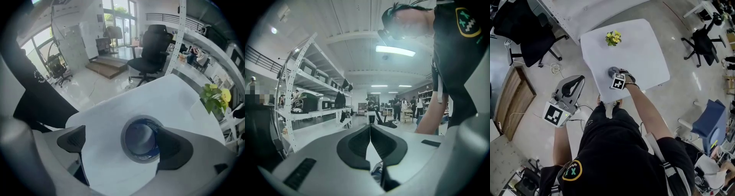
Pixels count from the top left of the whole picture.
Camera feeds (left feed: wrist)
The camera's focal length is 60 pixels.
Between pixel (91, 126) and pixel (120, 72), which is nearer the lens?
I'd say pixel (91, 126).
Between pixel (113, 106) and pixel (102, 126), which is nearer the lens?
I'd say pixel (102, 126).
Between pixel (103, 82) and pixel (105, 109), which is nearer the lens?
I'd say pixel (105, 109).
